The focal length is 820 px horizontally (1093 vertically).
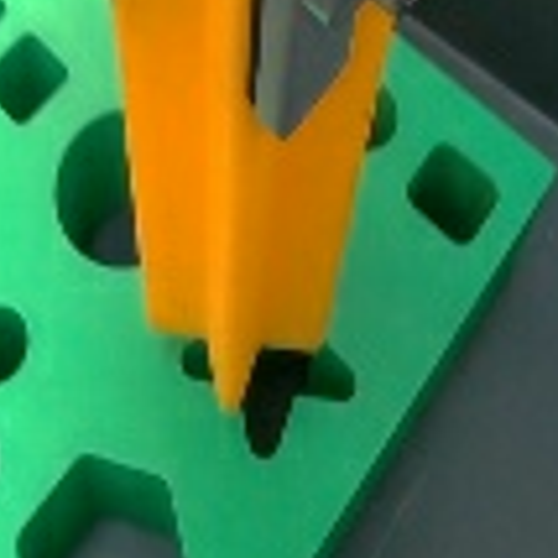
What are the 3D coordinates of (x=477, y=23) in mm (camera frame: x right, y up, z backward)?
(88, 87, -373)

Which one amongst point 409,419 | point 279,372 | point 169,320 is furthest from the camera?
point 409,419

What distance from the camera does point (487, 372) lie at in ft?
1.086

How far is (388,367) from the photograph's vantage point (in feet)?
0.902

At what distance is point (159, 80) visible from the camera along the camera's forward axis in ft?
0.529

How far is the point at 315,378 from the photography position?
0.962 ft

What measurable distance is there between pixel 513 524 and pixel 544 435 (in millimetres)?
30

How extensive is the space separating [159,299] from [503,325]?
0.170 m

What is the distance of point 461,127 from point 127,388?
143 mm

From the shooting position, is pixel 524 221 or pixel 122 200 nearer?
pixel 524 221

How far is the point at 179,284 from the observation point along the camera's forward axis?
212 millimetres

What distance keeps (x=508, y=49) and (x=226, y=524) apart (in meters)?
0.212

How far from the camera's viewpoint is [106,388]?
264 mm

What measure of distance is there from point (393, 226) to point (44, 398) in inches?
5.03

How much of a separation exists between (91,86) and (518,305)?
182 millimetres

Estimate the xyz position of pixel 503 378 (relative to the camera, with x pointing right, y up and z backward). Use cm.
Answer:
(8.4, -2.7, -33.1)

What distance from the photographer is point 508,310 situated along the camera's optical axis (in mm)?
342

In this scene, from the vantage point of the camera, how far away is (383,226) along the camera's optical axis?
0.963 feet

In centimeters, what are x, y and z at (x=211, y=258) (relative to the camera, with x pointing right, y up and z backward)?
(-1.7, 0.4, -19.6)

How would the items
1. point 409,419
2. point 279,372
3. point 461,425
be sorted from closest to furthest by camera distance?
point 279,372
point 409,419
point 461,425

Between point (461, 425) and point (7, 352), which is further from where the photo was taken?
point (461, 425)

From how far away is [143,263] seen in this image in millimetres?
209

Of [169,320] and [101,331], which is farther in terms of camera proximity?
[101,331]
